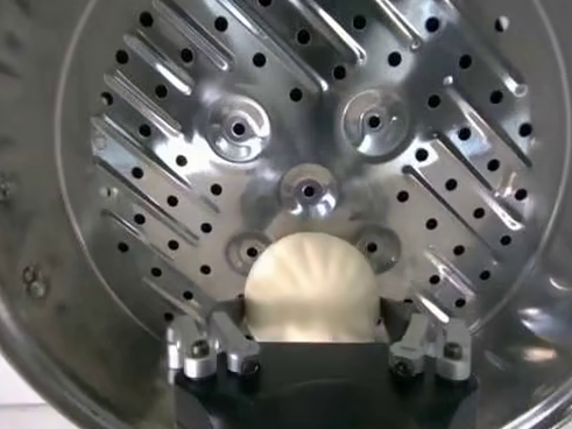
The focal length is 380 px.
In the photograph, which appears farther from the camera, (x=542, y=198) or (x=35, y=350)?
(x=542, y=198)

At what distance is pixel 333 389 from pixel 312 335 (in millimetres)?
79

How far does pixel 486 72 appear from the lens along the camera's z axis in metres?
0.19

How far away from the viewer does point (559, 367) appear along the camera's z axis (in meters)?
0.18

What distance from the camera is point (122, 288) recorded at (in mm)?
246

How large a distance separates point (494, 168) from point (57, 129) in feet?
0.78

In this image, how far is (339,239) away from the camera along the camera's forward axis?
21.5 centimetres

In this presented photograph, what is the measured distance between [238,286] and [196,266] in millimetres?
29

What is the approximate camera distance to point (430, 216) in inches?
8.52

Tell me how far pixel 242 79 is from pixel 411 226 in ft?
0.41

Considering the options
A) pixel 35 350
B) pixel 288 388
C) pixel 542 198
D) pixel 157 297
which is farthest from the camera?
pixel 157 297

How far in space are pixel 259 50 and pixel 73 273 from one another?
0.535ft

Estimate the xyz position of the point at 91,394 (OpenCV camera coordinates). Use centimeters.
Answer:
(-9.8, 9.1, 19.4)

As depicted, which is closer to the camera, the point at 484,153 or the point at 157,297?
the point at 484,153

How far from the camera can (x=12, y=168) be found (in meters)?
0.18

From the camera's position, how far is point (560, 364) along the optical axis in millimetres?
177

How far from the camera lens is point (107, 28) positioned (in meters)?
0.19

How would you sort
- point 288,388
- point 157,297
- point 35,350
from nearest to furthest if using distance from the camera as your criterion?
point 288,388
point 35,350
point 157,297

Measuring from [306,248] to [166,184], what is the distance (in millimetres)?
90

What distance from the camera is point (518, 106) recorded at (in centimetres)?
19.3

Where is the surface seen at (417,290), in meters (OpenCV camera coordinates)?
(0.082, 0.047, 0.234)

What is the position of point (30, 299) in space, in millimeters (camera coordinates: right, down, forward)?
(-126, 42, 191)
